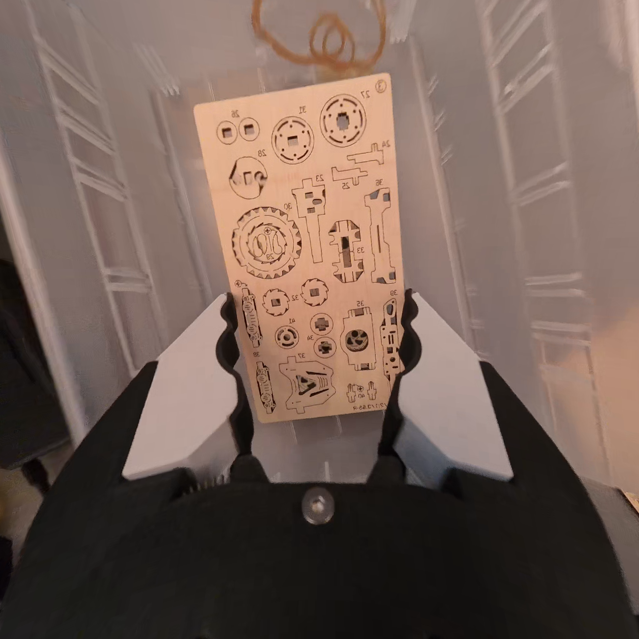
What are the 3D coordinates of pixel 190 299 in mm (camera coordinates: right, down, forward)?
(-86, -13, 179)

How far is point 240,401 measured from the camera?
0.242 feet

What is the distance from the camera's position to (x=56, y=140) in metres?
0.105

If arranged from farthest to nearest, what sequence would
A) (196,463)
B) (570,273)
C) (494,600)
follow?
(570,273), (196,463), (494,600)

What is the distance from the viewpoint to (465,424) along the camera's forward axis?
6.8cm

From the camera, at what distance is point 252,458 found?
0.197ft

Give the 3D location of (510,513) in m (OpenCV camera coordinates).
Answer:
(0.037, 0.037, 0.051)

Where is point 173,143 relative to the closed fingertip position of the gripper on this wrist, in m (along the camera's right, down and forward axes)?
(-0.098, -0.103, 0.029)

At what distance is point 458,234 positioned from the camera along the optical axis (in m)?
0.185

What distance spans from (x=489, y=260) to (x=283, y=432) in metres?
0.181

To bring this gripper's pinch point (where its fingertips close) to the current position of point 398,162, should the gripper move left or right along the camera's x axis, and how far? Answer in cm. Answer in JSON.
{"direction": "right", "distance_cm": 5.5}

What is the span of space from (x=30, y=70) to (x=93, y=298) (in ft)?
0.282

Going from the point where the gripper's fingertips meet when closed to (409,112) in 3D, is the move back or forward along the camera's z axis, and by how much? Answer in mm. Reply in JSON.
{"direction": "forward", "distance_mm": 32}

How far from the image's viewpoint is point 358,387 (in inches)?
6.06

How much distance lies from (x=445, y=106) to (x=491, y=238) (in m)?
0.092

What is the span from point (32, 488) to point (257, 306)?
8.89 inches

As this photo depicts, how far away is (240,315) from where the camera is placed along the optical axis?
0.476 ft

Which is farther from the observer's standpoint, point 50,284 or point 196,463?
point 50,284

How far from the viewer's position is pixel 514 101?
0.128 metres

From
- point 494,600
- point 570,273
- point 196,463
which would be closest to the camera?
point 494,600

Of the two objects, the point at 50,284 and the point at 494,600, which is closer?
the point at 494,600

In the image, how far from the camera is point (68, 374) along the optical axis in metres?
0.093

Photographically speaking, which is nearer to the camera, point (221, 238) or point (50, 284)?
point (50, 284)

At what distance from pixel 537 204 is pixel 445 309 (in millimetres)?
83

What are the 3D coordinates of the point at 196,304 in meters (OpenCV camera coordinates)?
(-0.085, -0.011, 0.185)

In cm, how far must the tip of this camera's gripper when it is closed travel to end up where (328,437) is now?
11.5

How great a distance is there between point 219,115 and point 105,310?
0.328 ft
